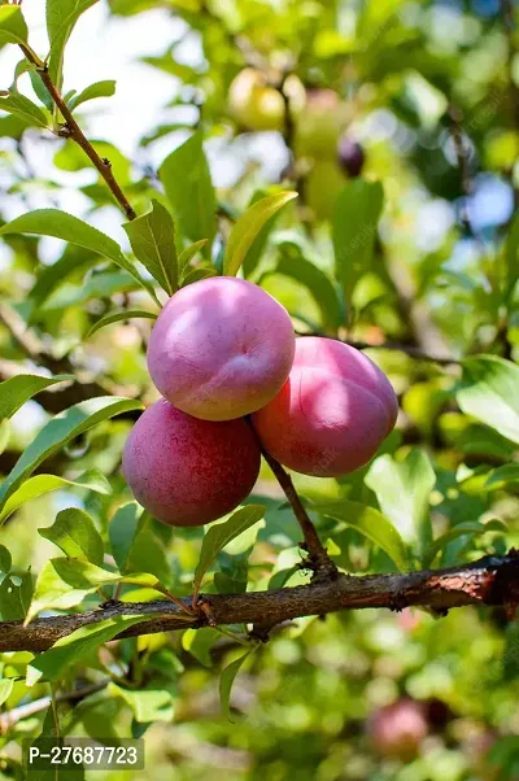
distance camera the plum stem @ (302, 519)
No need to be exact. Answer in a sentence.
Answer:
From the viewpoint of this photo, the plum stem @ (302, 519) is 46 centimetres away.
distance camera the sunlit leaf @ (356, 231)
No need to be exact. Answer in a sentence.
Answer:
From the viewpoint of this photo, the sunlit leaf @ (356, 231) is 63 centimetres away.
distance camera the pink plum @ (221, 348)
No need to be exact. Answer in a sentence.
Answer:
From the viewpoint of this photo, the pink plum @ (221, 348) is 43 centimetres away.
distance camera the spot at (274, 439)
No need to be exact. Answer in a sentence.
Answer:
From the viewpoint of this photo, the spot at (274, 439) is 46 centimetres away.
